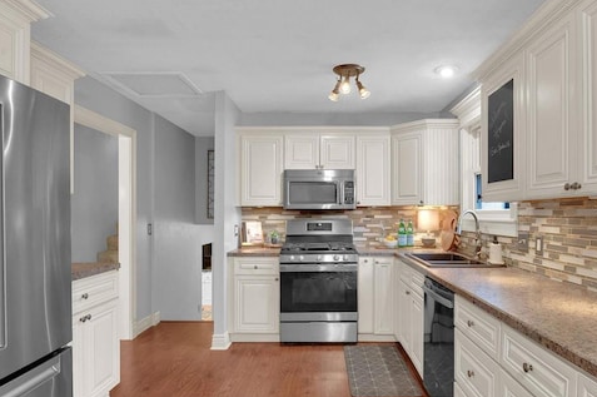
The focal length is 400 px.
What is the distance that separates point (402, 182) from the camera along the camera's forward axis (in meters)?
4.16

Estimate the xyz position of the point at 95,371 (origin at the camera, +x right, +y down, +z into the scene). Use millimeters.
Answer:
(-1245, 1069, 2491)

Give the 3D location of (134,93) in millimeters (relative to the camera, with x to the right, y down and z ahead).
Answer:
(-1573, -1008, 4006)

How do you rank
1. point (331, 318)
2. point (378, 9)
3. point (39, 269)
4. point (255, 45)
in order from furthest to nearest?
point (331, 318), point (255, 45), point (378, 9), point (39, 269)

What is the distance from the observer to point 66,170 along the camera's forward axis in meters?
1.81

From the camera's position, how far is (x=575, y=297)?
1.67 metres

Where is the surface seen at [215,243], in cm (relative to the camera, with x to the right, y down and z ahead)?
(-78, 44, 387)

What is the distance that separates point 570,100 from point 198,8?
1941 mm

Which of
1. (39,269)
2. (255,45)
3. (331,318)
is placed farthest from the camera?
(331,318)

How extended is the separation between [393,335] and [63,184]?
3161 millimetres

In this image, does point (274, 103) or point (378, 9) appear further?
point (274, 103)

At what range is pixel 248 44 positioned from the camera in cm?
279

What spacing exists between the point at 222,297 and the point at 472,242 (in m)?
2.38

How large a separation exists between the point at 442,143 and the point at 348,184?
3.39 feet

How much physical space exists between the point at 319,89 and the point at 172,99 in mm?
1583

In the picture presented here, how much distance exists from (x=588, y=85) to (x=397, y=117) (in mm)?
3145

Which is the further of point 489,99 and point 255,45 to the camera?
point 255,45

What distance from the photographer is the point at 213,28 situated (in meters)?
2.57

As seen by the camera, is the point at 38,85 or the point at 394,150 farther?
the point at 394,150

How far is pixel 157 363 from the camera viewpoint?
11.4 ft

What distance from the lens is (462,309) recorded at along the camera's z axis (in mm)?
1966

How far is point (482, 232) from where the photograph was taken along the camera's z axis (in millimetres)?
3120

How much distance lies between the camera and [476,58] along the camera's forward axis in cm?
293
